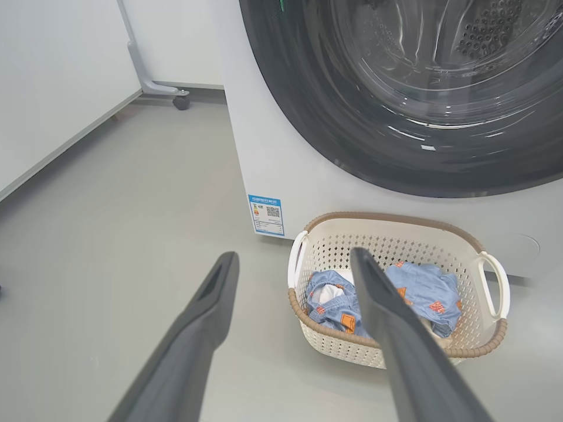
**At what distance from the camera does the clothes located at (423, 290) appear?**
42.7 centimeters

**Point to the basket, then give the depth in centimetres.**
(393, 218), 48.3 centimeters

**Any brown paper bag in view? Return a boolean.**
false

